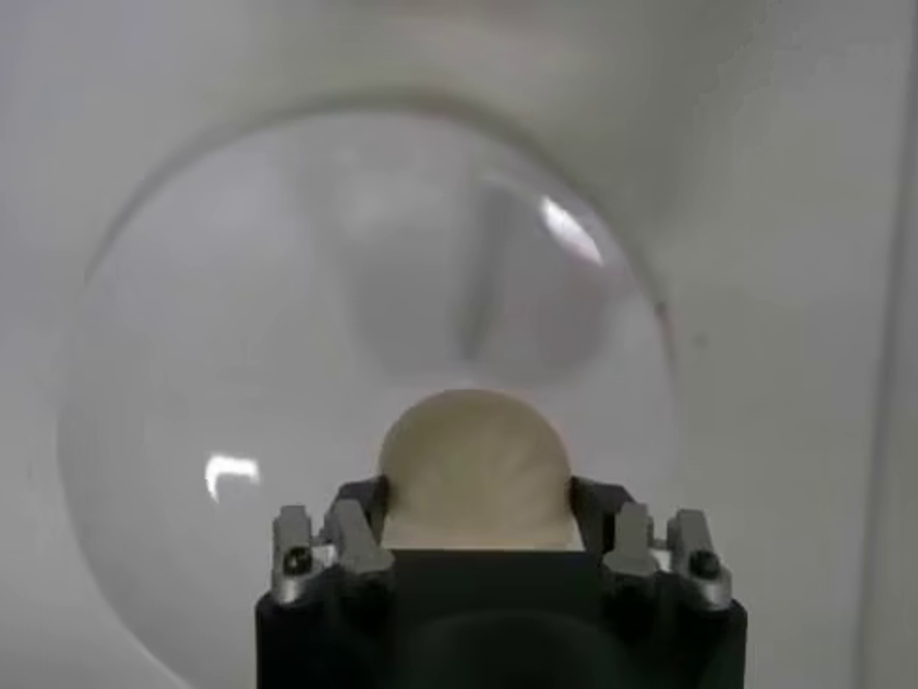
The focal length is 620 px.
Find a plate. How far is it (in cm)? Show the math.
Position in the image: (222, 354)
Endpoints: (65, 482), (619, 248)
Size in pixels = √((619 - 65)² + (482 - 248)²) = 601 px
Actual size ≈ 31.4 cm
Distance = focal length × actual size / size in pixels = 620 × 31.4 / 601 = 32.4 cm
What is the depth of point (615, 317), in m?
0.325
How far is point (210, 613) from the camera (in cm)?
32.4
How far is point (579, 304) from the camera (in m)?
0.331
